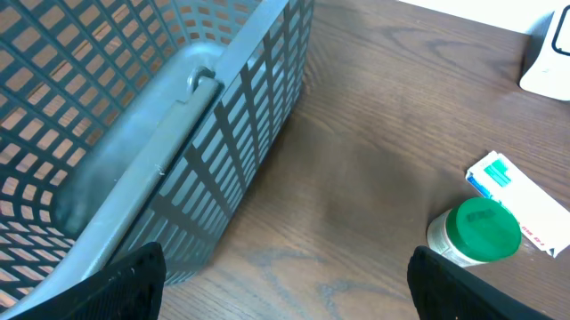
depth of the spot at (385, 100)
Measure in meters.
Its depth is about 0.473 m.

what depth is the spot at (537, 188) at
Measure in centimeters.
Around 38.9 cm.

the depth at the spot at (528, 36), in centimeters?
Roughly 51.8 cm.

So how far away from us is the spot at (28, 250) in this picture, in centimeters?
Looks like 27.8 cm.

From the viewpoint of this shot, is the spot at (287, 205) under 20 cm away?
no

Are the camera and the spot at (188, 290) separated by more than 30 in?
no

